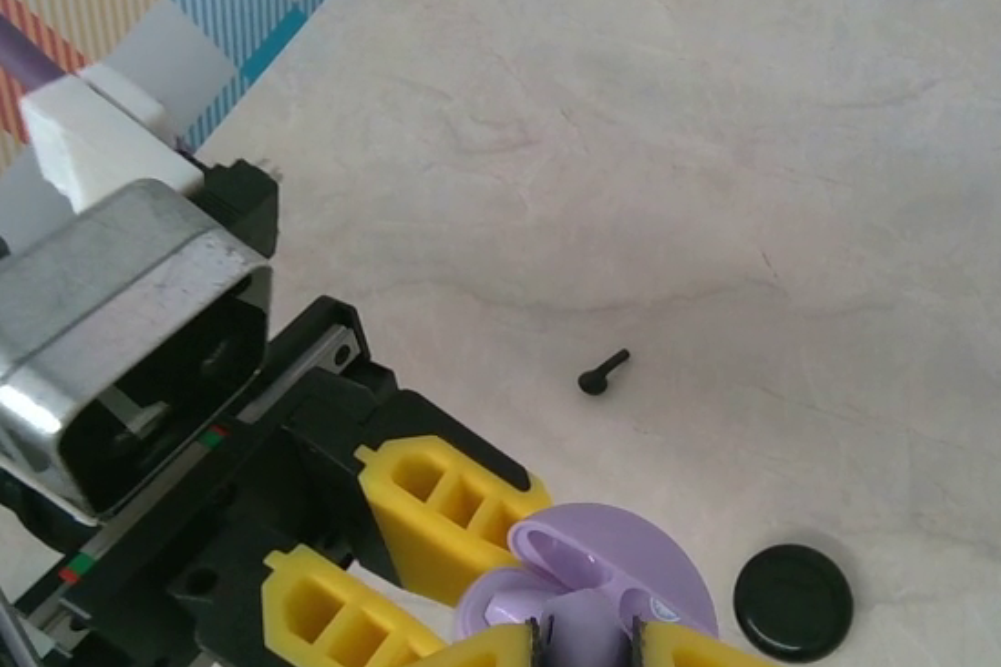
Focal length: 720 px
Question: The black round case — how wide is it in reality in cm? Reply in plain English.
Answer: I'd say 4.8 cm.

Question: depth of the black earbud
[cm] Reply in plain English.
Answer: Around 38.5 cm.

Question: In the actual world, the black round case at column 794, row 600 is how far from the black earbud at column 602, row 374 in cm? Reply in plain English.
Answer: My estimate is 15.1 cm.

